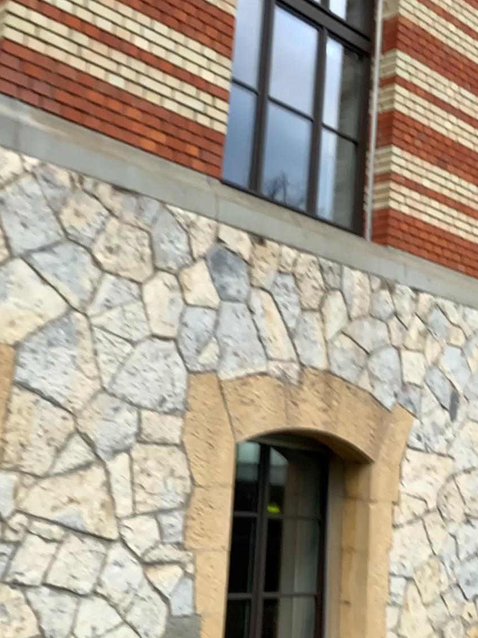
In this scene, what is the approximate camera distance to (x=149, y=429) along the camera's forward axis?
490 cm

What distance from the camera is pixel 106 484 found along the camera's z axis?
472 centimetres

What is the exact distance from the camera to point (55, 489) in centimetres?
453

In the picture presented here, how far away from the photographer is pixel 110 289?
15.9ft

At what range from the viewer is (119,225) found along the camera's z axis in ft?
16.1

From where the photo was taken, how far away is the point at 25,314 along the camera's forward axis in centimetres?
450

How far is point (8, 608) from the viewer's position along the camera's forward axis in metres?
4.29

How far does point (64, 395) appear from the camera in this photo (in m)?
4.59

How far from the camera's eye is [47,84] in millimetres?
4785
